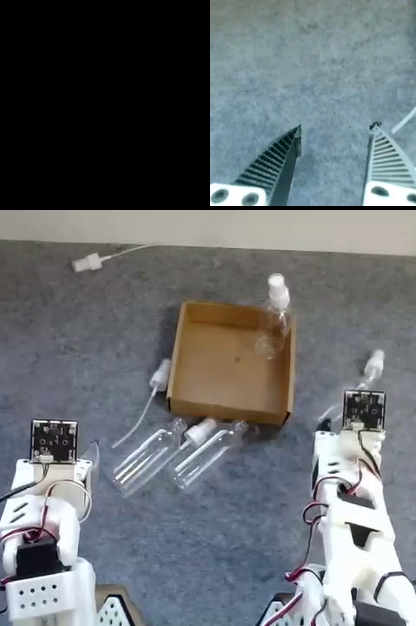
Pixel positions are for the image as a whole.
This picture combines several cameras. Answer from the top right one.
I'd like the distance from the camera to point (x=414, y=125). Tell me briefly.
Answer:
About 16.6 centimeters from the camera.
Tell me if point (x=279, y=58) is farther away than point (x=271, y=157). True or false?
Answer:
True.
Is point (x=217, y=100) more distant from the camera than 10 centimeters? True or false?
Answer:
True.
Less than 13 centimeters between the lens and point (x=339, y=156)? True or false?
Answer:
False.
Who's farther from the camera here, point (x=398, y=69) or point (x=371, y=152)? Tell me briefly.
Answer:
I'd go with point (x=398, y=69).
